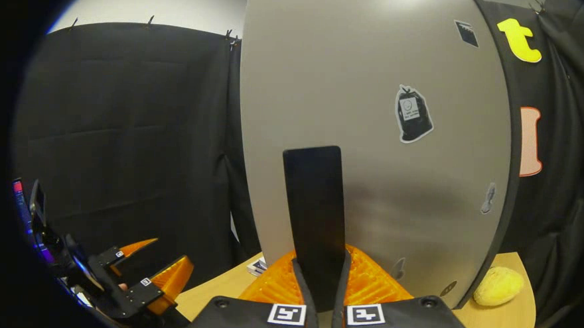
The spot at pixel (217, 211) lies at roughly 103.7 cm from the camera.
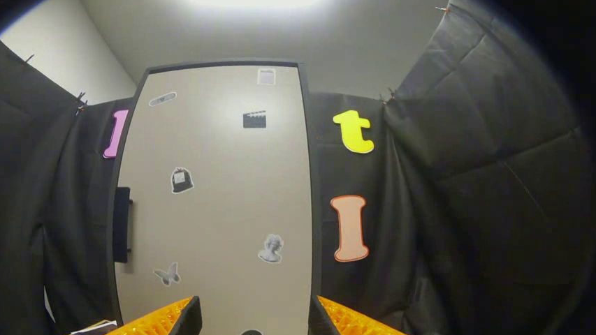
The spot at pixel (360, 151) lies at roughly 109.3 cm from the camera.
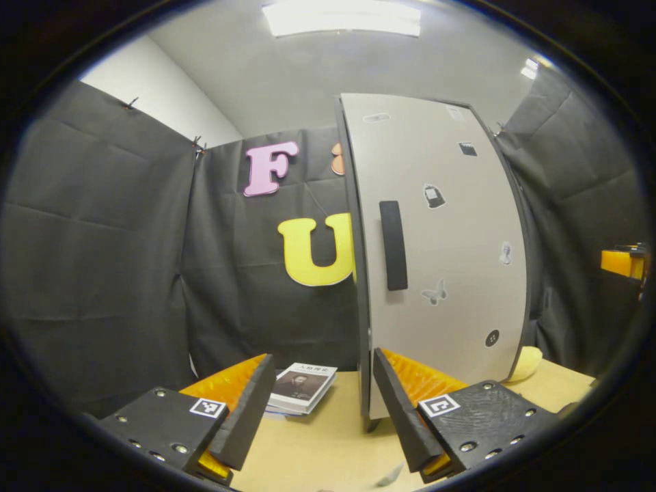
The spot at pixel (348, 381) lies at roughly 69.3 cm from the camera.
